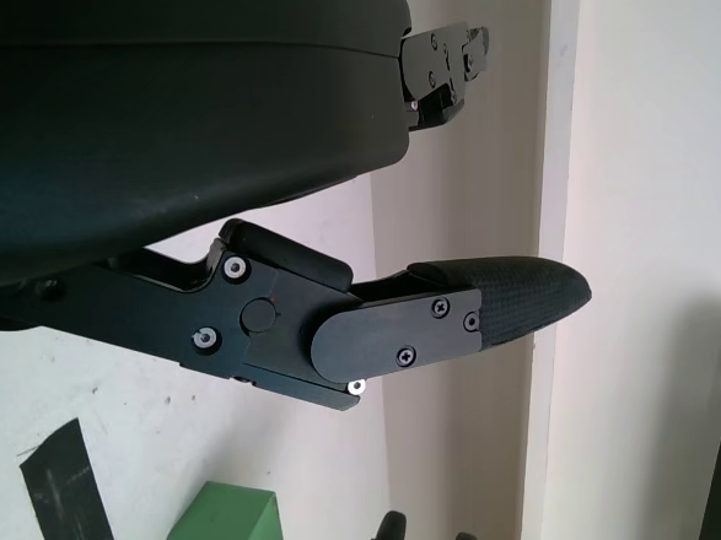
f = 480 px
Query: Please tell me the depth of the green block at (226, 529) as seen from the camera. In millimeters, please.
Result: 248 millimeters
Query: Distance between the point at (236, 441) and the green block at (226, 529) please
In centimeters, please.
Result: 6.4 centimeters
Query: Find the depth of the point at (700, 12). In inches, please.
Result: 14.6 inches
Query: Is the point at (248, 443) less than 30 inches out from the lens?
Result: Yes
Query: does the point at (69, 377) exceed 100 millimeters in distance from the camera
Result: Yes
